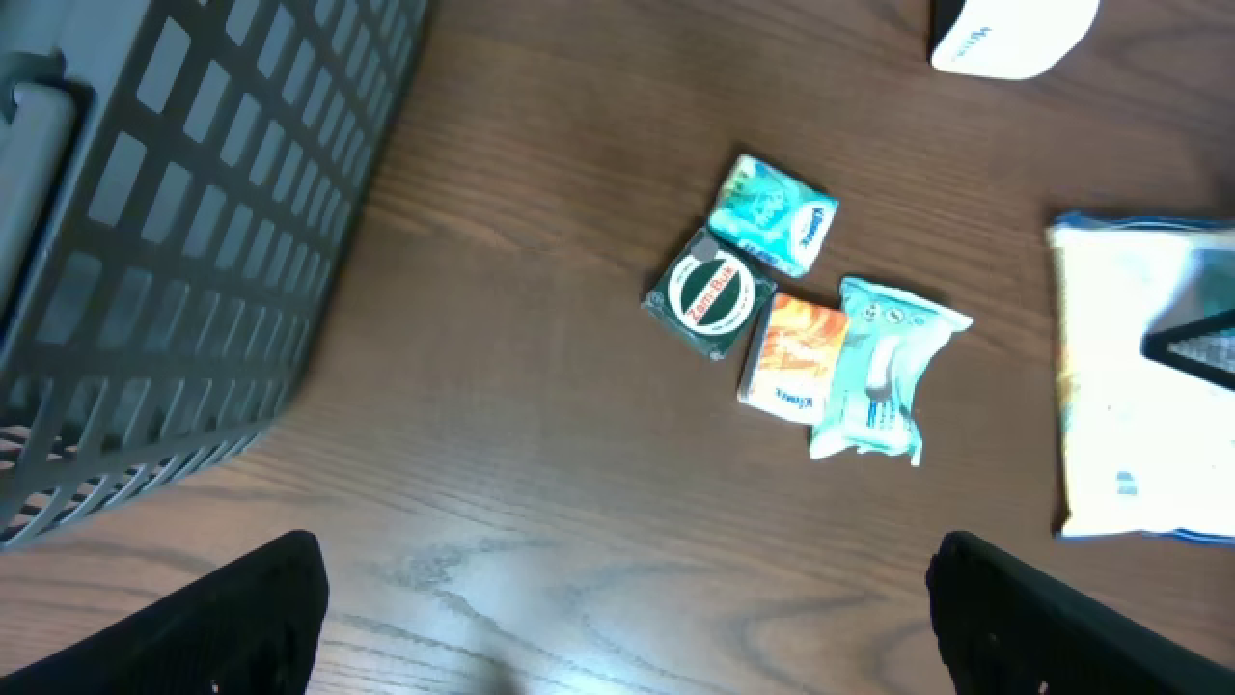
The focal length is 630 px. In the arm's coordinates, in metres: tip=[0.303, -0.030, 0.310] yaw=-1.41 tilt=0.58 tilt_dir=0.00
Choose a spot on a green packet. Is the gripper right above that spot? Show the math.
Green packet: at (709, 296)
Spot straight below the gripper: (569, 453)
Error right in the image ≈ 0.086 m
Error up in the image ≈ 0.100 m
Image right, in the arm's axes = (cos(yaw), sin(yaw)) = (cos(-1.41), sin(-1.41)) = (0.160, -0.987)
Image up, in the arm's axes = (-sin(yaw), cos(yaw)) = (0.987, 0.160)
Move = error right × image right + error up × image up = 0.086 × (0.160, -0.987) + 0.100 × (0.987, 0.160) = (0.112, -0.069) m
New position = tip + move = (0.303, -0.030) + (0.112, -0.069) = (0.415, -0.099) m
Distance to move = √(0.112² + (-0.069)²) = 0.132 m
Lined up (within 0.02 m)? 0.132 ≥ 0.02, so no
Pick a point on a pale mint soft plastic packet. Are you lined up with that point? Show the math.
Pale mint soft plastic packet: at (902, 327)
Spot straight below the gripper: (569, 453)
Error right in the image ≈ 0.209 m
Error up in the image ≈ 0.082 m
Image right, in the arm's axes = (cos(yaw), sin(yaw)) = (cos(-1.41), sin(-1.41)) = (0.160, -0.987)
Image up, in the arm's axes = (-sin(yaw), cos(yaw)) = (0.987, 0.160)
Move = error right × image right + error up × image up = 0.209 × (0.160, -0.987) + 0.082 × (0.987, 0.160) = (0.114, -0.193) m
New position = tip + move = (0.303, -0.030) + (0.114, -0.193) = (0.417, -0.223) m
Distance to move = √(0.114² + (-0.193)²) = 0.224 m
Lined up (within 0.02 m)? 0.224 ≥ 0.02, so no
